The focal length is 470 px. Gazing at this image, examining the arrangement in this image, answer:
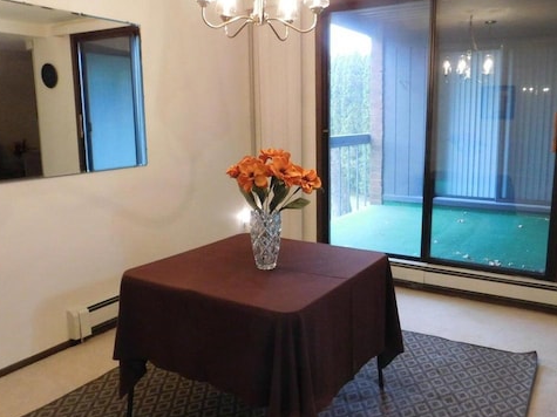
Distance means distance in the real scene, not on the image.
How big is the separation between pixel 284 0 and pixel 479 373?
2198 mm

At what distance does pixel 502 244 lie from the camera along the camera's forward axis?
377 cm

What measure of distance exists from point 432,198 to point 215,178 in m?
1.84

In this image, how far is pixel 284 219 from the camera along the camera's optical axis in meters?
4.36

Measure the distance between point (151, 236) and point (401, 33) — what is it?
2729mm

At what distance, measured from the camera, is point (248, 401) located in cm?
175

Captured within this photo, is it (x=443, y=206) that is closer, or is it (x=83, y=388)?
(x=83, y=388)

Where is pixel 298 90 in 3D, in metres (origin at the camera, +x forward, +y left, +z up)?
(4.11, -0.18, 1.03)

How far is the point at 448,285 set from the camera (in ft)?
12.2

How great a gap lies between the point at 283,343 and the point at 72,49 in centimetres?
230

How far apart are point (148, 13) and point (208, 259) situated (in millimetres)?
2035

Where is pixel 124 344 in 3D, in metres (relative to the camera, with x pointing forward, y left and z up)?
(2.10, 0.67, -0.60)

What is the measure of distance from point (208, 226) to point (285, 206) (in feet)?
6.80

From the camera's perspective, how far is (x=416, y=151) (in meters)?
4.11

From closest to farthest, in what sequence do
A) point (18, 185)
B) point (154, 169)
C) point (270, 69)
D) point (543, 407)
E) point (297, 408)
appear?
point (297, 408) → point (543, 407) → point (18, 185) → point (154, 169) → point (270, 69)

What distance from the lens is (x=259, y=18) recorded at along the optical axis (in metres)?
2.22

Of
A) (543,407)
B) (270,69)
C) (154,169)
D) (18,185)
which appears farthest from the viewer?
(270,69)

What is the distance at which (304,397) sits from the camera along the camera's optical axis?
1638 millimetres

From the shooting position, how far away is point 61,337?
3.00m

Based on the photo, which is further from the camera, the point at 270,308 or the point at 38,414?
the point at 38,414

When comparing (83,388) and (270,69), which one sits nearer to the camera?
(83,388)

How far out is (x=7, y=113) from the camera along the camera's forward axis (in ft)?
8.57

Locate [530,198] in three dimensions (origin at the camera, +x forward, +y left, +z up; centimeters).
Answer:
(353, -193, 8)
